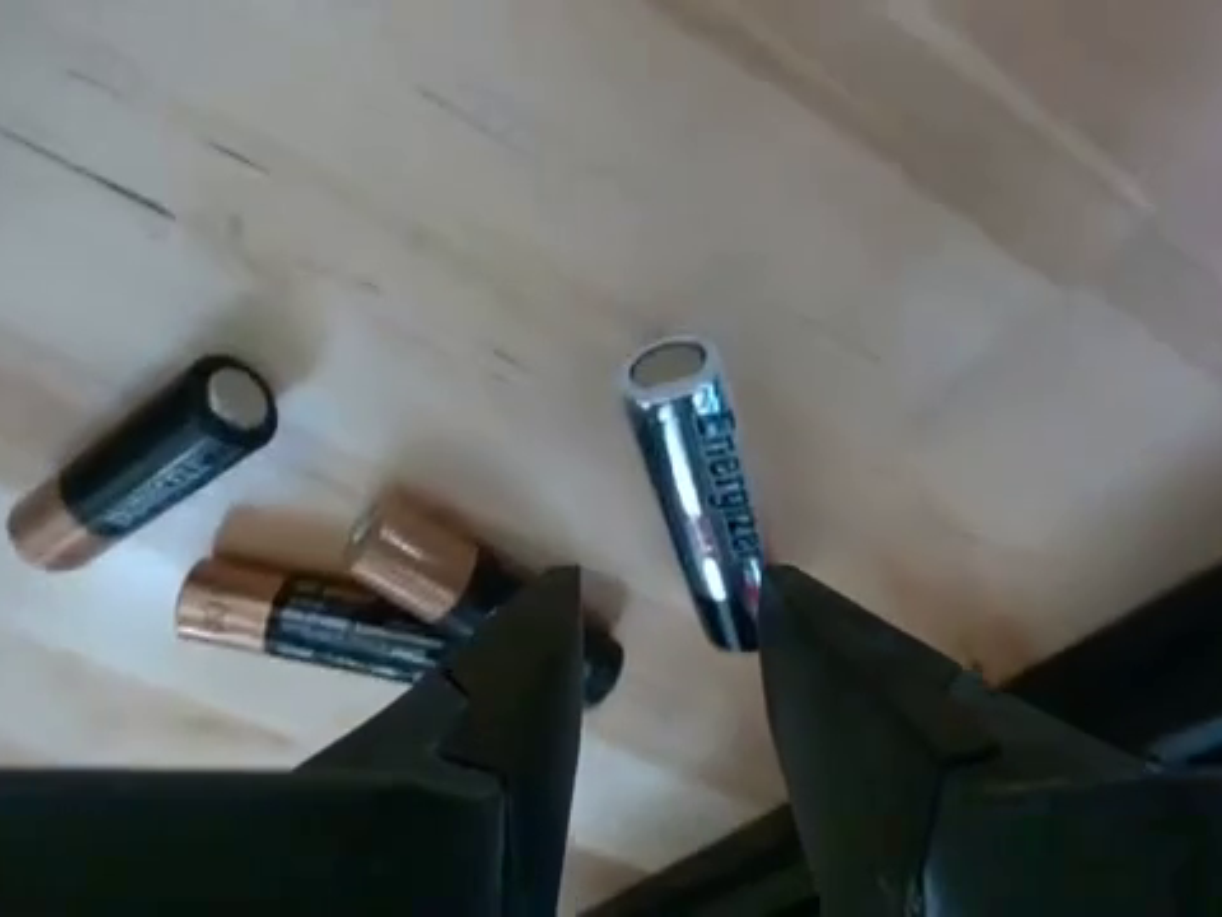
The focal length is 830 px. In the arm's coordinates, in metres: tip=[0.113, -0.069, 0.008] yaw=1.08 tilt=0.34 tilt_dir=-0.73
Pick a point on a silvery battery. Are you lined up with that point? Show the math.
Silvery battery: at (691, 497)
Spot straight below the gripper: (664, 559)
Offset right in the image ≈ 0.002 m
Offset up in the image ≈ 0.013 m
Image right, in the arm's axes = (cos(yaw), sin(yaw)) = (cos(1.08), sin(1.08)) = (0.471, 0.882)
Image up, in the arm's axes = (-sin(yaw), cos(yaw)) = (-0.882, 0.471)
Move = offset right × image right + offset up × image up = 0.002 × (0.471, 0.882) + 0.013 × (-0.882, 0.471) = (-0.011, 0.008) m
Goal = tip + move = (0.113, -0.069) + (-0.011, 0.008) = (0.102, -0.061) m
Length of the move = √((-0.011)² + 0.008²) = 0.014 m
Lined up (within 0.02 m)? 0.014 < 0.02, so yes
